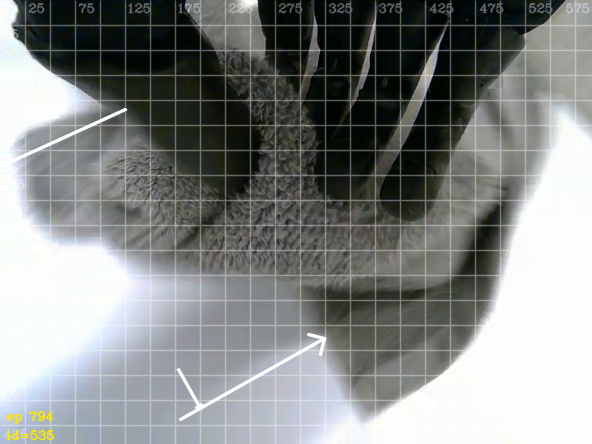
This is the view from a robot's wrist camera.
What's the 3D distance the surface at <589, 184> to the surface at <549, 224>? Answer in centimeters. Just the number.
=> 18.0
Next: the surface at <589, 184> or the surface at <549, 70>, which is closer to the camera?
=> surface at <589, 184>
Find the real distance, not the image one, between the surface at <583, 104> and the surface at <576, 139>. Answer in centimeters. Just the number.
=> 7.3
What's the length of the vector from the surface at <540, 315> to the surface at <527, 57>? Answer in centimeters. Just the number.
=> 51.6
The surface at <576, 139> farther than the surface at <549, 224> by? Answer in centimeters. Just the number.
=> 18.5
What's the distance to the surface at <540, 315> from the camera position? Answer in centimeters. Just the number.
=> 27.3
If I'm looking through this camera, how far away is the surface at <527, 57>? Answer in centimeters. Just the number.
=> 60.2
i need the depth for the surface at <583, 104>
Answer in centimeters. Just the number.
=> 57.0
